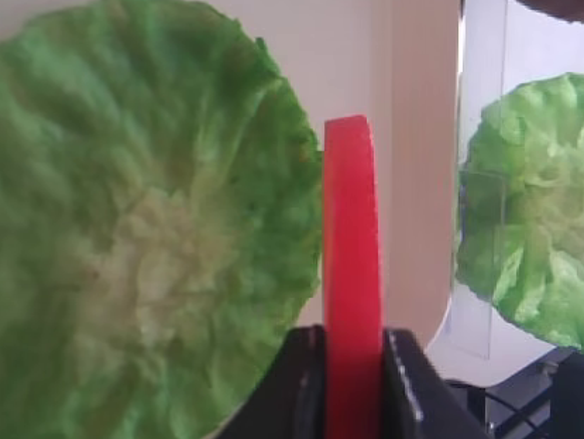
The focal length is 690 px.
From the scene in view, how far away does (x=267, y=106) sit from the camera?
190 millimetres

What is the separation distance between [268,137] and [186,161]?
2.6 cm

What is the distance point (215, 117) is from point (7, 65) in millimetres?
54

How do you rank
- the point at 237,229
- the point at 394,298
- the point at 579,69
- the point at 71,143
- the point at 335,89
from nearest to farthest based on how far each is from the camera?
the point at 71,143
the point at 237,229
the point at 335,89
the point at 394,298
the point at 579,69

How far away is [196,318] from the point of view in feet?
0.637

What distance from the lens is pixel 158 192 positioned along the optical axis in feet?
0.583

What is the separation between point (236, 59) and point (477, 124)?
13.8 centimetres

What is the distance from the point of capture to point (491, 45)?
24.7cm

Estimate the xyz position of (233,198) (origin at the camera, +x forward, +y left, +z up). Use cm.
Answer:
(19.4, 1.6, 0.6)

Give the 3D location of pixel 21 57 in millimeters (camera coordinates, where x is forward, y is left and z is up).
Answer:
(146, 55, 33)

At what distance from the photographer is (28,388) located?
167 mm

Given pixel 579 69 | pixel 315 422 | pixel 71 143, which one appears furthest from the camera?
pixel 579 69

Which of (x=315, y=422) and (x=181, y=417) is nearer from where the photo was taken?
(x=315, y=422)

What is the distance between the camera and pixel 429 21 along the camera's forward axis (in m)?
0.240

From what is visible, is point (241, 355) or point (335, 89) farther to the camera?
point (335, 89)

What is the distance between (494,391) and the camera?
0.368 metres

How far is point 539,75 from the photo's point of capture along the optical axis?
324mm

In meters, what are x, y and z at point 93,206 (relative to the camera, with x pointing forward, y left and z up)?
(0.167, 0.046, 0.003)

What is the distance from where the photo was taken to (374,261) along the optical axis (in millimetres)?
108

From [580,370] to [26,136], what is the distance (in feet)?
1.263

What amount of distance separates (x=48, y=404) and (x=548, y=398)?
0.360 m

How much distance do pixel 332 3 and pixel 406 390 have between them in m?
0.166

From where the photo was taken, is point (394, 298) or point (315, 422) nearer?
point (315, 422)
